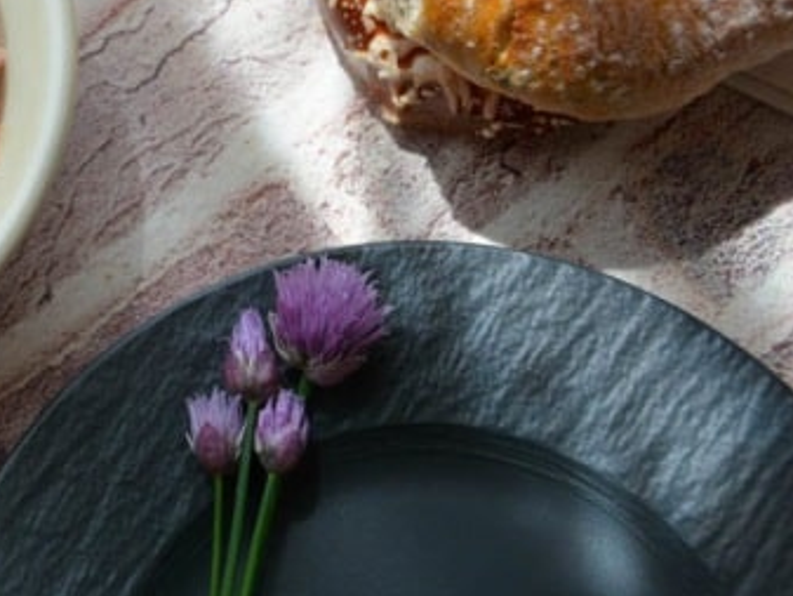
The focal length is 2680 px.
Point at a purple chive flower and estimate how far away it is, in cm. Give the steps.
Location: (325, 319)
Edges: (321, 260), (332, 382)
Apparent span = √((332 − 321)² + (382 − 260)²) = 122 px
Actual span ≈ 3.2 cm
Distance = focal length × actual span ÷ apparent span = 2680 × 3.2 ÷ 122 = 70.3 cm
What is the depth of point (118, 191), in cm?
75.1
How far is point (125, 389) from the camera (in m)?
0.706
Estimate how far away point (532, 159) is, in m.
0.749
